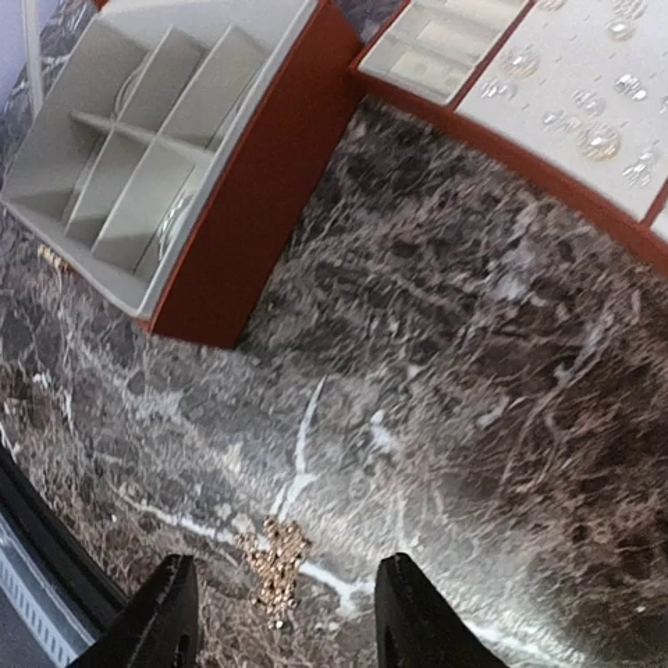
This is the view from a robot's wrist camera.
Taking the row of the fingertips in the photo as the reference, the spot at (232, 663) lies below it.
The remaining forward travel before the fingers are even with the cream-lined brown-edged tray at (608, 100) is 10 cm.
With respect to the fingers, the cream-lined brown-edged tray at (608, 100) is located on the right.
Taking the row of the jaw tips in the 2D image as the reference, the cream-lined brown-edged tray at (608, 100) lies above it.
